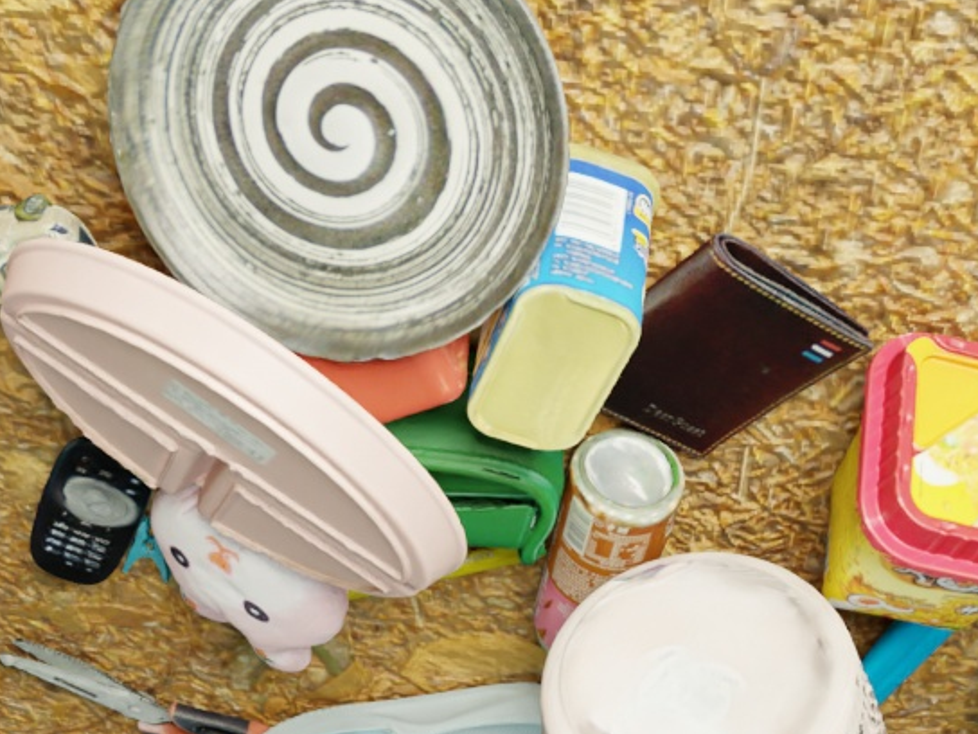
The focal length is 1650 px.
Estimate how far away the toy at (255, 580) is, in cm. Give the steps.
Edges: (150, 506), (339, 633)
Actual size across the view ≈ 12.3 cm
Size in the image = √((339 - 150)² + (633 - 506)²) = 228 px
Depth = focal length · actual size / size in the image = 1650 · 12.3 / 228 = 89.0 cm
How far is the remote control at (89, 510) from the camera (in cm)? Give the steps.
Edges: (114, 459), (58, 578)
Actual size across the view ≈ 7.1 cm
Size in the image = √((114 - 58)² + (578 - 459)²) = 132 px
Depth = focal length · actual size / size in the image = 1650 · 7.1 / 132 = 88.8 cm
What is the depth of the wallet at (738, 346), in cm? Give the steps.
Edges: (605, 411), (807, 283)
Actual size across the view ≈ 11.0 cm
Size in the image = √((807 - 605)² + (411 - 283)²) = 239 px
Depth = focal length · actual size / size in the image = 1650 · 11.0 / 239 = 75.9 cm
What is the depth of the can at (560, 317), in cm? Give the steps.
Edges: (643, 166), (510, 443)
Actual size across the view ≈ 12.8 cm
Size in the image = √((643 - 510)² + (443 - 166)²) = 307 px
Depth = focal length · actual size / size in the image = 1650 · 12.8 / 307 = 68.8 cm
